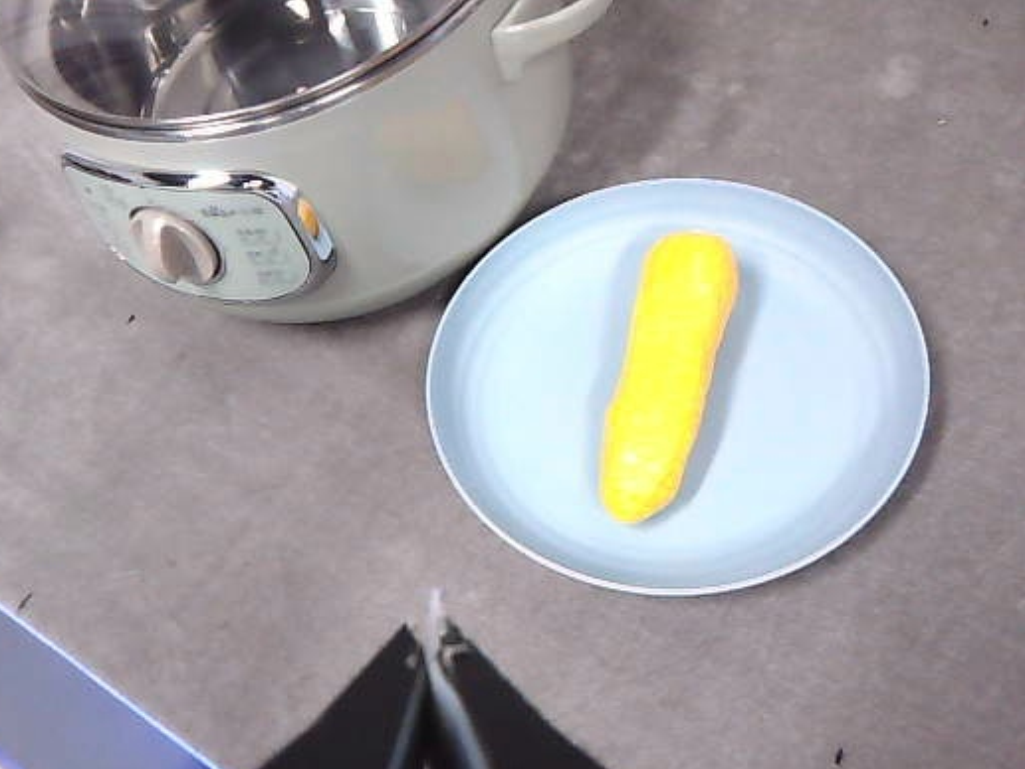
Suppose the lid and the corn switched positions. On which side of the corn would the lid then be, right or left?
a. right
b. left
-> a.
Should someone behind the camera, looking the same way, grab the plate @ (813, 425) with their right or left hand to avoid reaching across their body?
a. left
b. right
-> b.
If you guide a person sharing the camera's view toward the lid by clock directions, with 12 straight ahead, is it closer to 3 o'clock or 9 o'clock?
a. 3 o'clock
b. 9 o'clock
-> b.
